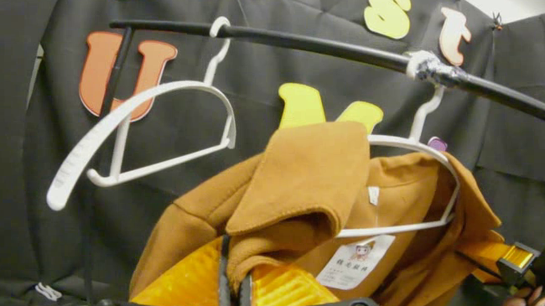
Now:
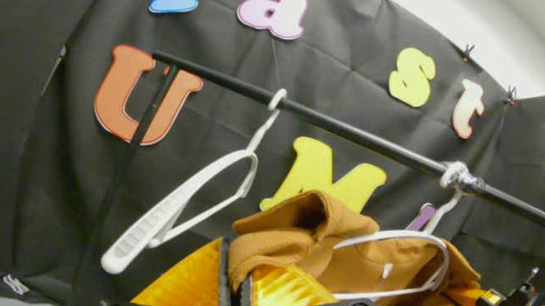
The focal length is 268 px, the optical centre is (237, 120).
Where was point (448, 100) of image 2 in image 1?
[431, 29]
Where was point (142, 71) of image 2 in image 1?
[117, 52]
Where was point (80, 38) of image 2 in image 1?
[53, 35]
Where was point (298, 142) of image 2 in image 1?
[282, 90]
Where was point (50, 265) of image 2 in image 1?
[75, 264]
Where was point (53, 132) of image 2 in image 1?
[47, 130]
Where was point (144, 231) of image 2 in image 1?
[85, 152]
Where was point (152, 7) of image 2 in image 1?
out of view
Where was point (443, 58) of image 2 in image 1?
out of view
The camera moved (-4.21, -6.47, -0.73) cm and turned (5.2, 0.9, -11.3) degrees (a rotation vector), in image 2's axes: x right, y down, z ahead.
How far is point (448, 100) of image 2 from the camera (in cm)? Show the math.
In image 1: (431, 29)
Lens distortion: too large to triangulate
Depth by eye ≈ 69.5 cm
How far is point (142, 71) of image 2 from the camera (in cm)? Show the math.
In image 1: (117, 52)
Lens distortion: too large to triangulate
Depth by eye ≈ 73.7 cm
